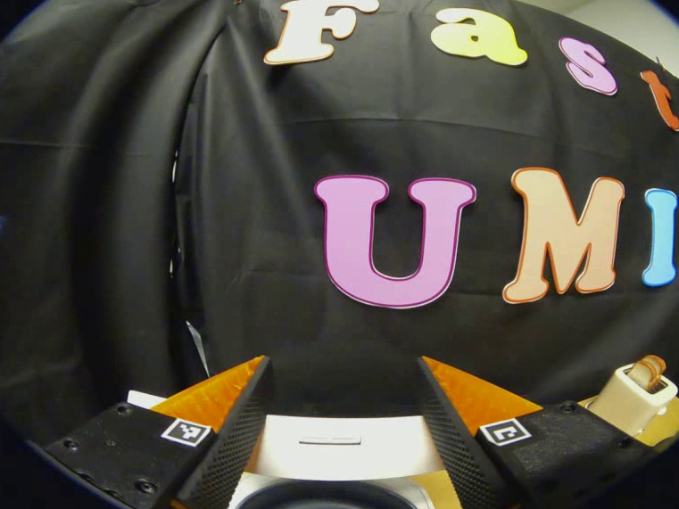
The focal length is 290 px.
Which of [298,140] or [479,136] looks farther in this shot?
[298,140]

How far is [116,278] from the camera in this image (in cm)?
39.4

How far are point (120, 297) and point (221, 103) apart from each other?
50.3cm

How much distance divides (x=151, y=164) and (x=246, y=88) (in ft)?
0.989

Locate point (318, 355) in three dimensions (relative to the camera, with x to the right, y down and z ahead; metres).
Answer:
(-0.045, 0.242, 0.567)

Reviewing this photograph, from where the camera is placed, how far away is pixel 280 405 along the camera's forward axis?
59.8 centimetres

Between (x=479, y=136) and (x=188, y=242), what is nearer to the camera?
(x=479, y=136)

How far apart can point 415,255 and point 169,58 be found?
729 mm

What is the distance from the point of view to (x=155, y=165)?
44.3 cm

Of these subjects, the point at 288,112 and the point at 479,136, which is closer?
the point at 479,136

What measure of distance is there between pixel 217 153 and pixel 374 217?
1.170 feet

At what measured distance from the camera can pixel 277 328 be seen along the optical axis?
1.866 ft

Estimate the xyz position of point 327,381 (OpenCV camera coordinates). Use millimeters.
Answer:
(-26, 318, 572)

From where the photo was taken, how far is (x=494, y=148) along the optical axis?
1.477 feet

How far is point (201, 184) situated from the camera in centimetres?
51.8

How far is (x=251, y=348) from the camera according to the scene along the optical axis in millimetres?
581

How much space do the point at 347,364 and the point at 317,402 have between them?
0.497 ft

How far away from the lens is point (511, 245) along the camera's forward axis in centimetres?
46.6

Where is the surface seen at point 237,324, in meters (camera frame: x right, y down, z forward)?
(-0.219, 0.175, 0.573)

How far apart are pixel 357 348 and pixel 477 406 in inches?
19.06

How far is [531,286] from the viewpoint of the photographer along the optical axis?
46.3cm
